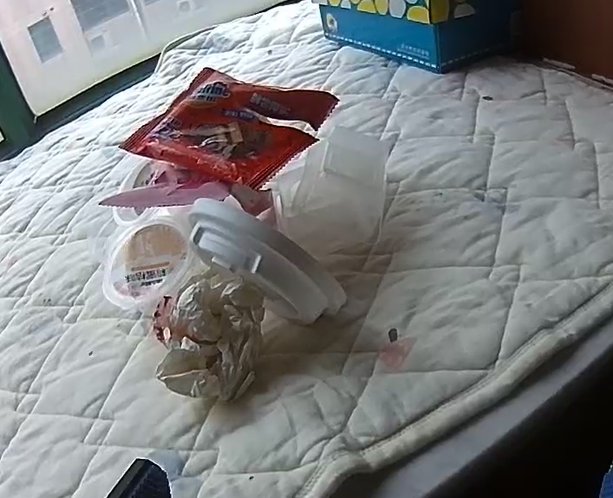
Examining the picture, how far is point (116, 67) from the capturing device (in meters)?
0.796

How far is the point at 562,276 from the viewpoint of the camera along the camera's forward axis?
0.272m

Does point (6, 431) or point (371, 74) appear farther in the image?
point (371, 74)

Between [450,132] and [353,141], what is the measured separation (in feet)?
0.339

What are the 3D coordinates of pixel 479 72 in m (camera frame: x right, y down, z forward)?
(0.165, -0.179, 0.490)

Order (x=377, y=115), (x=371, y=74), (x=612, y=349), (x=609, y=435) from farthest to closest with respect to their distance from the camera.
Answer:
(x=371, y=74), (x=377, y=115), (x=609, y=435), (x=612, y=349)

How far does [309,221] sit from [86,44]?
0.617 metres

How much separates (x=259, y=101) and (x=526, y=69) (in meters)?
0.303

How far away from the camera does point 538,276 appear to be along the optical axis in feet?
0.909

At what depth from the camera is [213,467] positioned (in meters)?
0.246

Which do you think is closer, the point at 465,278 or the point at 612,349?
the point at 612,349

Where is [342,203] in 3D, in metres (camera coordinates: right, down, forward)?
(0.023, -0.030, 0.349)

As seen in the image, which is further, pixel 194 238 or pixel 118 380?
pixel 118 380

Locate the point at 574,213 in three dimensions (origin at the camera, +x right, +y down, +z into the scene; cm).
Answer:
(16.6, -2.6, 30.5)

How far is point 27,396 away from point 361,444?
237 millimetres

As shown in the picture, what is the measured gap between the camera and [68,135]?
2.251ft

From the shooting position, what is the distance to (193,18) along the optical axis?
0.815 m

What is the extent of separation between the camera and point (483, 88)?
0.464 metres

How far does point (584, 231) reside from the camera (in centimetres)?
29.1

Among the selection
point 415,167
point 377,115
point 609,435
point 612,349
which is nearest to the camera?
point 612,349

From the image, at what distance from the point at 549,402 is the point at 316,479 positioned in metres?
0.117

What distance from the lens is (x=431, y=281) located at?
29.7 cm

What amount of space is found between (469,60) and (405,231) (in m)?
0.272
